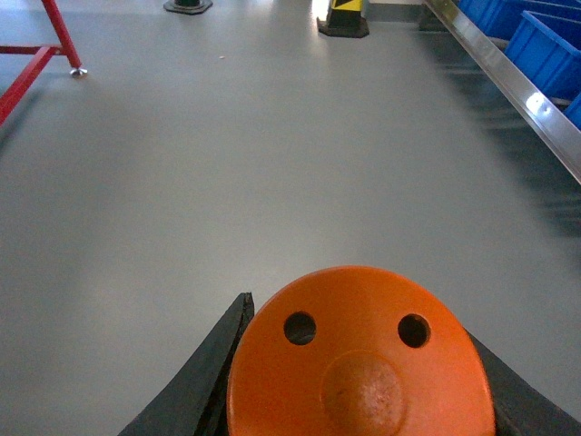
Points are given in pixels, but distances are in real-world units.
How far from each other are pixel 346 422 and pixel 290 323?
1.9 cm

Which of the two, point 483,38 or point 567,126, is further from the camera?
point 483,38

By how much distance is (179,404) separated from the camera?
6.2 centimetres

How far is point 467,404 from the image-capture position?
0.06 m

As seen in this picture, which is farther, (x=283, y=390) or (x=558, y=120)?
(x=558, y=120)

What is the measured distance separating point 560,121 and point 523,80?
26.9 centimetres

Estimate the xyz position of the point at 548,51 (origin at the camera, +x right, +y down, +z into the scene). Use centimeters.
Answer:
(95.0, -65.9, 135.9)

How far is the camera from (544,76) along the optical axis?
1.38 meters

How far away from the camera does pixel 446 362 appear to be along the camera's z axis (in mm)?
66

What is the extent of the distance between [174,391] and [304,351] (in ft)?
0.08

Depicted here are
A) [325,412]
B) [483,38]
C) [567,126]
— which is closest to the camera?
[325,412]

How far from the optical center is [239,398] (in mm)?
64

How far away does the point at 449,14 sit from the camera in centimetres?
193.5

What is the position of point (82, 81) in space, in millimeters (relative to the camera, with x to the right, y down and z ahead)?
(-1106, -747, 1860)

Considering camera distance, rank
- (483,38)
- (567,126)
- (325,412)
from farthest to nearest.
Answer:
1. (483,38)
2. (567,126)
3. (325,412)

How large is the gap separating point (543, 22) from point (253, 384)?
196.5cm

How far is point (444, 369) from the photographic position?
0.07 m

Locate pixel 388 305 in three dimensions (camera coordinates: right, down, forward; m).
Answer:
(0.017, 0.015, 0.069)

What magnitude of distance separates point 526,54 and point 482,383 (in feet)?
5.94

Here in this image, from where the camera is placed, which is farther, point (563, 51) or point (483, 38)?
point (483, 38)

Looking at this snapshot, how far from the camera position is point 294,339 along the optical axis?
0.221 ft

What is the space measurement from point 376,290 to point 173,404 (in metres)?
0.04

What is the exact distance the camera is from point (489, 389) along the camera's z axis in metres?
0.06
